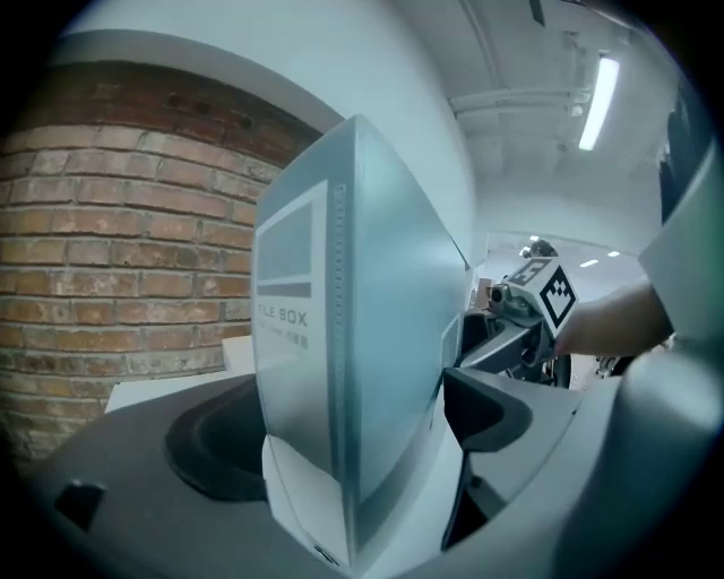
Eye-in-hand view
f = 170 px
(1) Give me the range from the camera to the spot at (x=448, y=152). Report lengths in centimeters. Just the number.
Solution: 97.4
(2) Quick one: depth of the spot at (x=233, y=330), in centimeters? Just the number.
Solution: 35.7
(3) Tell me how far it is between the spot at (x=448, y=152) and the spot at (x=493, y=300). Report lengths in centimeters. Just the number.
Solution: 138.6
